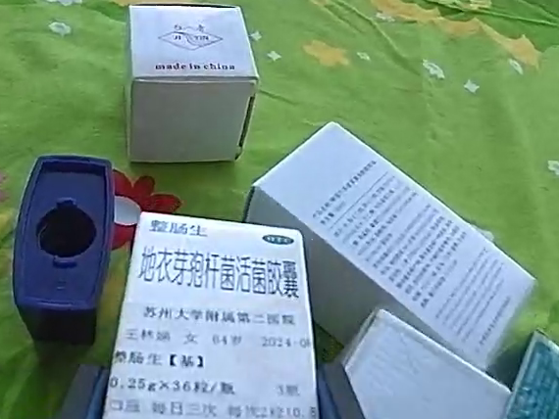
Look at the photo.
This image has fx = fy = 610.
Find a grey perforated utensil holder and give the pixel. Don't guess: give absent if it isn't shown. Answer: absent
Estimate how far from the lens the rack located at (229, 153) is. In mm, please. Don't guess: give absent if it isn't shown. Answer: absent
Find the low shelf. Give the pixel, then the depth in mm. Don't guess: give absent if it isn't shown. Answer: absent
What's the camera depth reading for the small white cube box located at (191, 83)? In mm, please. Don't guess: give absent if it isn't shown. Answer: 183
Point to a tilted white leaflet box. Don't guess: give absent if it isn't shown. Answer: (385, 250)
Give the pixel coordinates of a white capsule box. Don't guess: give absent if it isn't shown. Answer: (214, 357)
